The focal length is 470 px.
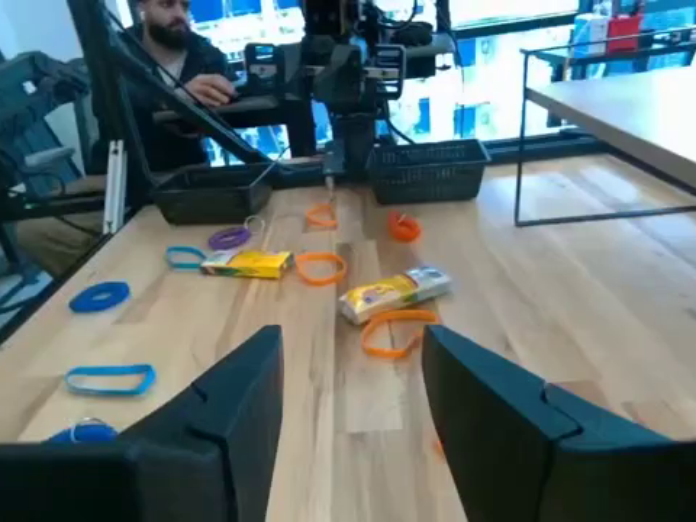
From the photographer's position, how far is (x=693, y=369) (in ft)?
1.04

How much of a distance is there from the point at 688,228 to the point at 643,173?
17.0cm

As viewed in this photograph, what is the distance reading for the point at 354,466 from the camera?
0.892ft

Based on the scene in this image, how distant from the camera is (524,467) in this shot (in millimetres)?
66

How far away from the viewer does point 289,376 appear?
1.135ft

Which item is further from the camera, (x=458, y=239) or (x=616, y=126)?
(x=458, y=239)

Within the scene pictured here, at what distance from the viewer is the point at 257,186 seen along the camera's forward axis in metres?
0.62

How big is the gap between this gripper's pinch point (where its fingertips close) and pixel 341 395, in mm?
227

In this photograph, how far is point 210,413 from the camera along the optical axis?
63mm

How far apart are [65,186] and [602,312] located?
0.85 meters

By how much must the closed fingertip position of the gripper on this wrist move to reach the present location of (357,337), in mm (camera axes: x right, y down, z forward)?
(4, 43, 273)

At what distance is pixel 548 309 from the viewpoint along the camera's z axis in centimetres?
39.0

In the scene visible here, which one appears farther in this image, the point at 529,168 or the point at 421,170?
the point at 529,168

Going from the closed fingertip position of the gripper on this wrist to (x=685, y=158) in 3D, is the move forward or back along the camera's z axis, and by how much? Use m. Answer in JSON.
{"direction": "forward", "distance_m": 0.140}

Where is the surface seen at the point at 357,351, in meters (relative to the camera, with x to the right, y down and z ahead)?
(0.007, 0.070, 0.365)

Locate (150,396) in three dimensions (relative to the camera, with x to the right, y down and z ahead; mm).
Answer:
(-147, 101, 339)

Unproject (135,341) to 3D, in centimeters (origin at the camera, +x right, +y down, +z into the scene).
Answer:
(-18.8, 7.1, 40.4)

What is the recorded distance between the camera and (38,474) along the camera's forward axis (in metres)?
0.03

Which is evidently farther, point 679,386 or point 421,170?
point 421,170

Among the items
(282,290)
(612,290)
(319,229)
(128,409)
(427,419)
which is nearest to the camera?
(427,419)

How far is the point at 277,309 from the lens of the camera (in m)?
0.43

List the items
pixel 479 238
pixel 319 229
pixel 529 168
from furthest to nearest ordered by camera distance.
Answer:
pixel 529 168 → pixel 319 229 → pixel 479 238

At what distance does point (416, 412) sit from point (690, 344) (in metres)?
0.20

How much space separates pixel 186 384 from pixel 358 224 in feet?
1.00

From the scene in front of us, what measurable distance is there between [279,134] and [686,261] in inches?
38.63

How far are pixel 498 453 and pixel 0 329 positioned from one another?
0.51 meters

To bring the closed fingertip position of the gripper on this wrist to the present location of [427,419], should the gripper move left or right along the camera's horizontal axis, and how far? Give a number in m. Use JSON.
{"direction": "right", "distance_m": 0.046}
